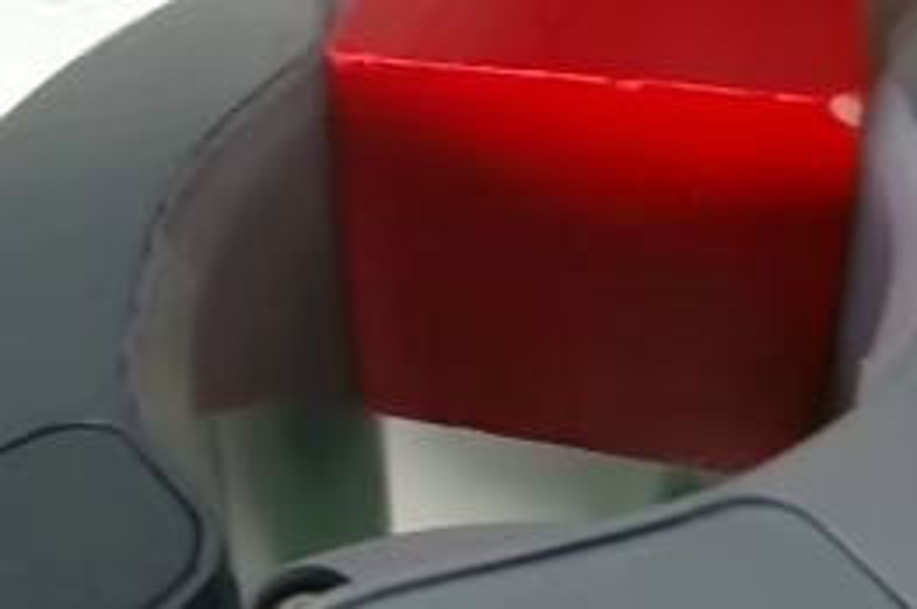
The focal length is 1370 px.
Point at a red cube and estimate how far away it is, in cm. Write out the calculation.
Position in the image: (603, 148)
Opposite edges: (329, 139), (860, 167)
Size in the image = sqrt((860 - 329)**2 + (167 - 139)**2) = 532 px
Real size ~ 4.2 cm
Distance from the camera = focal length * real size / size in the image = 1370 * 4.2 / 532 = 10.8 cm
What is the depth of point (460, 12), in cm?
11.3
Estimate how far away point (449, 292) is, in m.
0.119
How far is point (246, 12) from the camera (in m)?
0.118
